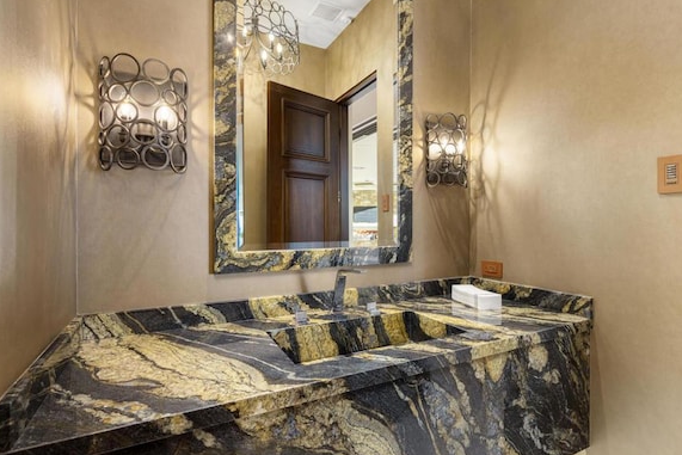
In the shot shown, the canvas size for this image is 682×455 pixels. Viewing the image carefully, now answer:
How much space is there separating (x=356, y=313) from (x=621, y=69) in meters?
1.38

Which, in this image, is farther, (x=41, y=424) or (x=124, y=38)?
(x=124, y=38)

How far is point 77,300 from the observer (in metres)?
1.21

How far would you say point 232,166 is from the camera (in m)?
1.41

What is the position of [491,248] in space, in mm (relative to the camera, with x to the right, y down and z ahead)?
(781, 111, 1889)

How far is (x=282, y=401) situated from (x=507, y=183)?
1497 millimetres

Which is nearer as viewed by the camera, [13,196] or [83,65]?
[13,196]

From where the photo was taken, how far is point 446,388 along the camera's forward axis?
1.09m

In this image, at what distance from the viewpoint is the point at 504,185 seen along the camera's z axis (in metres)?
1.82

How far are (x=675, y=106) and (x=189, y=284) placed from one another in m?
1.79

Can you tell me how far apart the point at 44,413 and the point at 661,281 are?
1770mm

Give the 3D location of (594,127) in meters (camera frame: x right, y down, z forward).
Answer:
(1.01, -0.40, 1.44)

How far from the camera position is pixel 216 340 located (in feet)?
3.98

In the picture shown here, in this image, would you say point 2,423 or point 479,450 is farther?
point 479,450

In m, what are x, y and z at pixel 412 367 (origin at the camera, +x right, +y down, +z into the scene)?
(0.20, 0.39, 1.02)

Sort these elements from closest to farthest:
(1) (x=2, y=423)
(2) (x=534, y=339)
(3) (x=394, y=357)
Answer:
1. (1) (x=2, y=423)
2. (3) (x=394, y=357)
3. (2) (x=534, y=339)

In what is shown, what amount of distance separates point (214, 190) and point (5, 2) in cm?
77

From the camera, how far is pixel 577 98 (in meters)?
1.50

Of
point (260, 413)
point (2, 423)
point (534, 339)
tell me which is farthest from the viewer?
point (534, 339)

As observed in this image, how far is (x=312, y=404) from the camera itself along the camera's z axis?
899 millimetres

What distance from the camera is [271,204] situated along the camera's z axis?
1506 mm

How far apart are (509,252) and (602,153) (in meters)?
0.60

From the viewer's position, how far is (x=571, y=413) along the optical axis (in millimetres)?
1395
